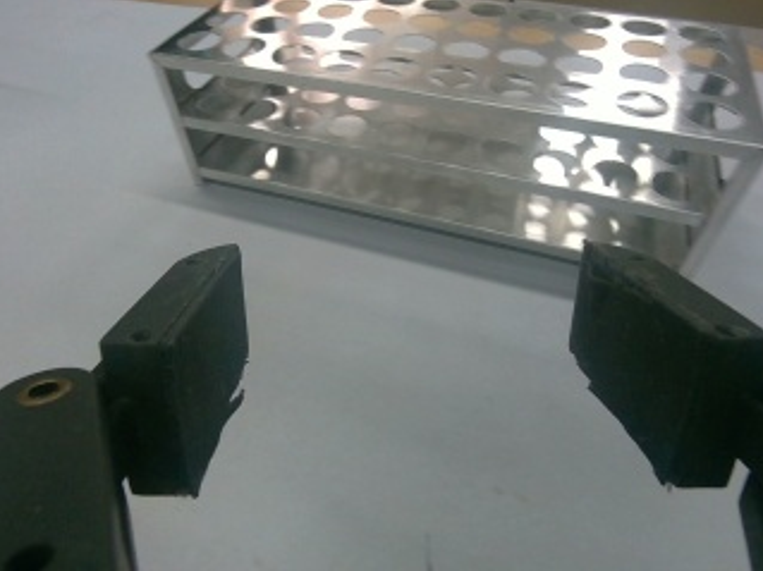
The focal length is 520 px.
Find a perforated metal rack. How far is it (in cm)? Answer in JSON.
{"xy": [532, 125], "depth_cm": 19.0}
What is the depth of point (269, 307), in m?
0.221
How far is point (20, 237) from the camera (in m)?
0.256
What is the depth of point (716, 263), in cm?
23.4
